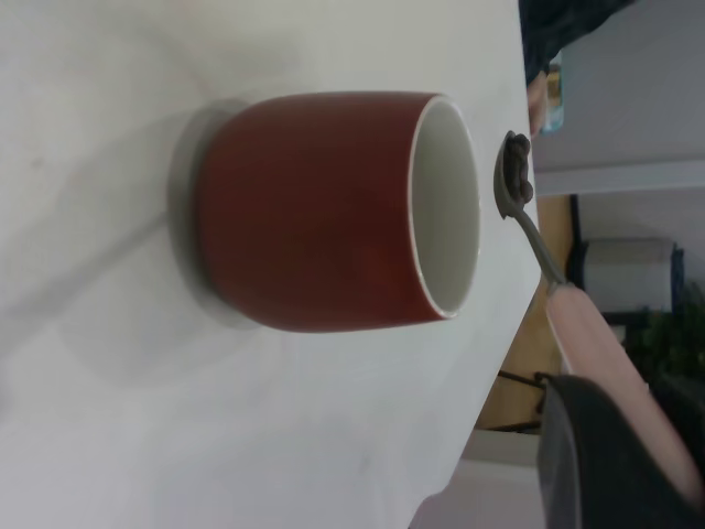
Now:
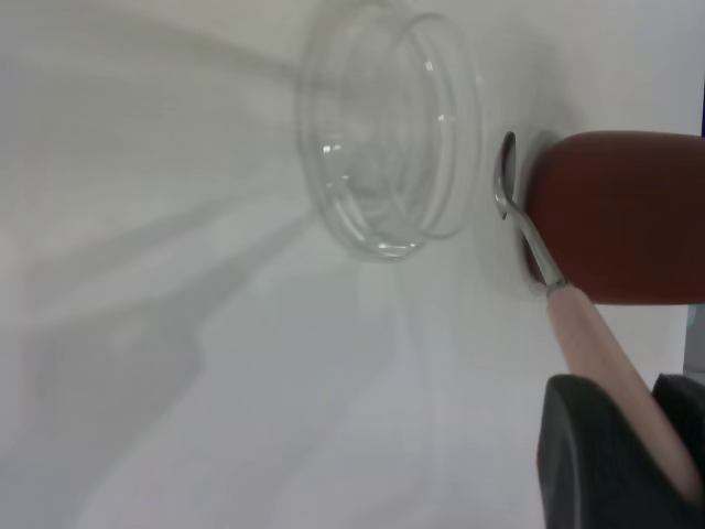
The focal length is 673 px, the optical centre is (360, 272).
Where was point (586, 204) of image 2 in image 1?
[257, 232]
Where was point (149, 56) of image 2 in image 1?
out of view
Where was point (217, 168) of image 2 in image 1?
out of view
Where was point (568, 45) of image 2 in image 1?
out of view
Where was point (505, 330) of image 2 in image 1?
[215, 397]
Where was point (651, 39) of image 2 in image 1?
out of view
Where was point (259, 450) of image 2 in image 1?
out of view
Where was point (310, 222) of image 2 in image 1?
out of view
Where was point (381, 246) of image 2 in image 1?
out of view
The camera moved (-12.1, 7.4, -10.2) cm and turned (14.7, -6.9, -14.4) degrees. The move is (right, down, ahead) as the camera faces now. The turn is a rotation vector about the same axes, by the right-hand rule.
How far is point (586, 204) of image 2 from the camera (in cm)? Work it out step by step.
Same point in image 1: (257, 232)
Lens distortion: small
Corrected for the turn = (257, 232) rotated by (-14.7, 6.9, 14.4) degrees = (329, 390)
Shift in x = 329 - 586 = -257 px
Pixels from centre = 329 - 360 = -31 px
Depth = (focal length × move right - pixels from centre × move ahead) / shift = (673 × (-12.1) - (-31) × (-10.2)) / (-257) = (-8143.3 - 316.2) / (-257) = -8459.5 / (-257) = 32.9 cm
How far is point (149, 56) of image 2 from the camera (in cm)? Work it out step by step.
Same point in image 1: out of view, so can't triangulate
Depth ≈ 16.3 cm
